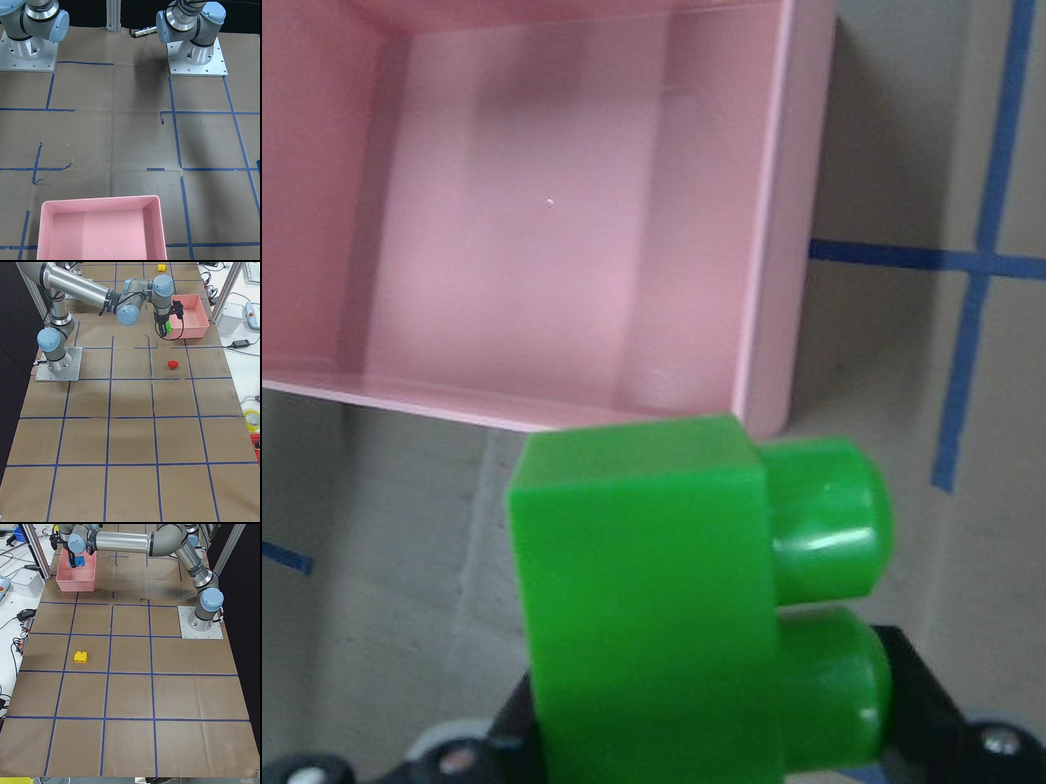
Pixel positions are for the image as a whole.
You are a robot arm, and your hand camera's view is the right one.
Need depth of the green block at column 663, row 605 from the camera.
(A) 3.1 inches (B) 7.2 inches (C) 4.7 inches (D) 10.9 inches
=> (C) 4.7 inches
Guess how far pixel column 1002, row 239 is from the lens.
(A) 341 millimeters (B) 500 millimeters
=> (A) 341 millimeters
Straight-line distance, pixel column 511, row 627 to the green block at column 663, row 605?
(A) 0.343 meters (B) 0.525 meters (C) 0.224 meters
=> (A) 0.343 meters
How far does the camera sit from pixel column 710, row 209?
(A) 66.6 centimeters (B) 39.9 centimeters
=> (B) 39.9 centimeters
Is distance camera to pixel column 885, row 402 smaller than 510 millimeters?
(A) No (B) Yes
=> (B) Yes
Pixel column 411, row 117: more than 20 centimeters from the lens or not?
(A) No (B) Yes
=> (B) Yes
